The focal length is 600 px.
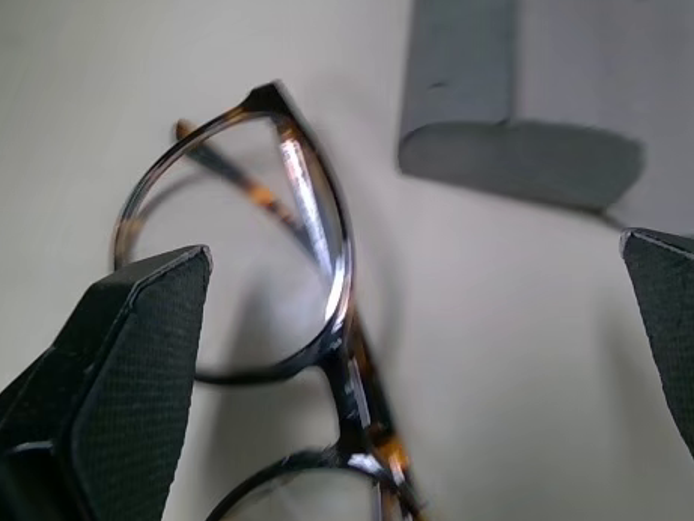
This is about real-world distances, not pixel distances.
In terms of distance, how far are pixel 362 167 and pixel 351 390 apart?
0.175ft

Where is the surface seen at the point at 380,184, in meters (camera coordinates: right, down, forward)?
(0.008, -0.019, 0.145)

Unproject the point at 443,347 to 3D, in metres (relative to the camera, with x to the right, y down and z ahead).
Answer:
(0.022, 0.019, 0.135)

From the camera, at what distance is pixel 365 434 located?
0.410 ft

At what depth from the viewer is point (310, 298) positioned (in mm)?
131

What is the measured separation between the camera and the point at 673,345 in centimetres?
8.6

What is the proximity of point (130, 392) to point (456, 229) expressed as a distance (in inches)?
3.77

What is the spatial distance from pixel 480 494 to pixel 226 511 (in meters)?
0.052

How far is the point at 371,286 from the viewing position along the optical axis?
0.447 ft

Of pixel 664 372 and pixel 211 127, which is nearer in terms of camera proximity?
pixel 664 372

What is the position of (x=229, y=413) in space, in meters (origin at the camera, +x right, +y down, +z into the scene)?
(-0.023, 0.030, 0.119)

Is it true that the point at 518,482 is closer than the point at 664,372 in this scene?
No

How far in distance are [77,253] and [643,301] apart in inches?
4.20

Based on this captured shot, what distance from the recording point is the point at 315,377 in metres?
0.126

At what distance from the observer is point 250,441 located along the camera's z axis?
118mm

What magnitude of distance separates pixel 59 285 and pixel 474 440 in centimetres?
9.2

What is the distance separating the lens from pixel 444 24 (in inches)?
5.13

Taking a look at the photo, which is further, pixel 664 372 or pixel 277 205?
pixel 277 205

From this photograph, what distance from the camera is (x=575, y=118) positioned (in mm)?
142

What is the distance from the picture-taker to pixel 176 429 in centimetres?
8.6
